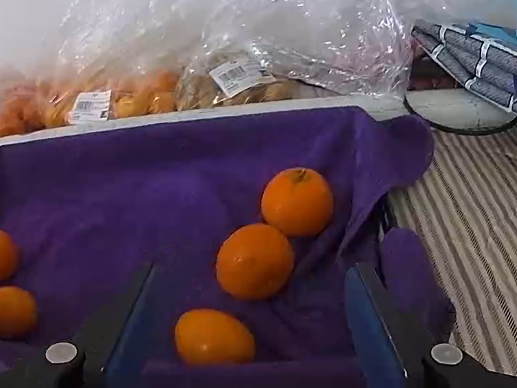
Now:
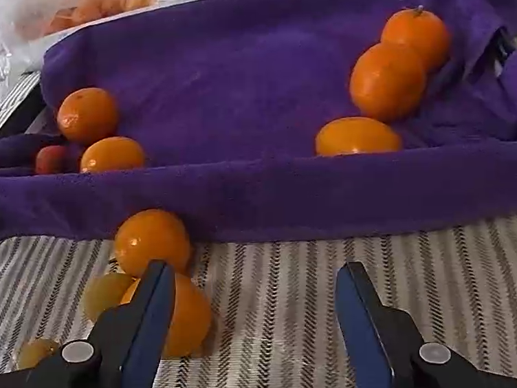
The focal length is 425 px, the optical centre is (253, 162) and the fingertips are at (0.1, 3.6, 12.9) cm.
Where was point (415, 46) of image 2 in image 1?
[289, 220]
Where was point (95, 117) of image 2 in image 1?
out of view
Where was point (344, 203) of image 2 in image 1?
out of view
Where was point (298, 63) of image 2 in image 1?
[185, 216]
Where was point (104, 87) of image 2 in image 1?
[6, 227]
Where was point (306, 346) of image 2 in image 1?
out of view
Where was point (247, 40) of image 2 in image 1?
[142, 182]
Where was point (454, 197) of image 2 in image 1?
out of view
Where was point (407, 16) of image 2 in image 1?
[288, 180]
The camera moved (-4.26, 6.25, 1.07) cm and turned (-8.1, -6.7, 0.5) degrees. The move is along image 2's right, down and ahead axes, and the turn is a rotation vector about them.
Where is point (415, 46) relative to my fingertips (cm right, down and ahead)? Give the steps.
Same point in image 1: (289, 220)
Lens distortion: too large to triangulate
Depth ≈ 22.4 cm
Right of the camera ≈ 9.3 cm
Down from the camera ≈ -6.7 cm
Offset = (right, down, depth) - fingertips = (9.3, -6.7, 22.4) - (0.1, 3.6, 12.9) = (9.2, -10.3, 9.5) cm
Between the fingers? no
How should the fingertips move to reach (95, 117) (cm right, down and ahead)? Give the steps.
Same point in image 1: out of view, so can't triangulate
Depth ≈ 25.7 cm
Right of the camera ≈ -10.1 cm
Down from the camera ≈ -2.9 cm
Offset = (right, down, depth) - fingertips = (-10.1, -2.9, 25.7) - (0.1, 3.6, 12.9) = (-10.2, -6.5, 12.8) cm
Between the fingers? no
